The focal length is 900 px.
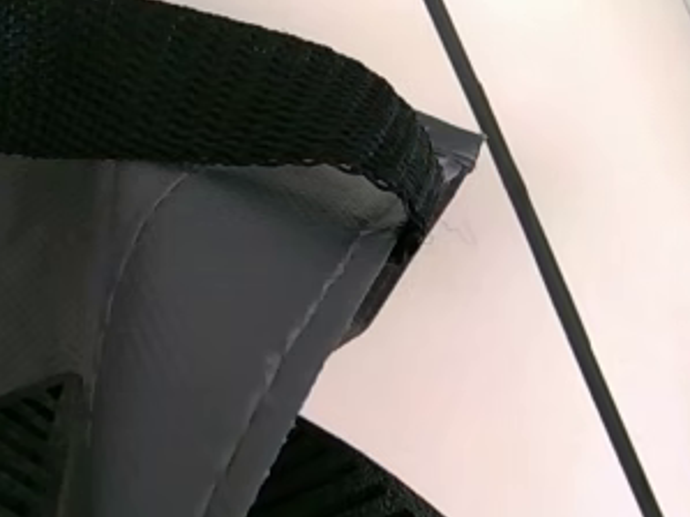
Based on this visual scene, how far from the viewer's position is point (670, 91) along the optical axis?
0.740 meters

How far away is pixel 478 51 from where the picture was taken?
615 mm

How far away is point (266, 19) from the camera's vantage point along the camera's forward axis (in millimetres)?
515

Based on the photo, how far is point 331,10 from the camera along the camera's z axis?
54.6cm

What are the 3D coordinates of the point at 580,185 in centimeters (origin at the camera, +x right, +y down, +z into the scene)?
(15.1, -4.6, 62.6)

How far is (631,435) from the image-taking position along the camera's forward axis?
56.6 centimetres

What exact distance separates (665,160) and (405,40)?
23.9 centimetres

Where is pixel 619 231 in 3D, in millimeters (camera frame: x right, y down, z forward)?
(178, -16, 634)

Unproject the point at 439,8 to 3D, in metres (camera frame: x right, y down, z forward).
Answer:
(0.058, -0.160, 0.608)

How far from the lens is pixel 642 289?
0.626 metres

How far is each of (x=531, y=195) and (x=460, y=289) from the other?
10.4cm

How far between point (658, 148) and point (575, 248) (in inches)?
5.79

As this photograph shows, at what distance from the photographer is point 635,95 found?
709 millimetres

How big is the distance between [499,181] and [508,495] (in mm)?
194

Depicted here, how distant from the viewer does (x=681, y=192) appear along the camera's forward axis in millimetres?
698

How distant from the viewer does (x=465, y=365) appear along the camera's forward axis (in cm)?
50.3
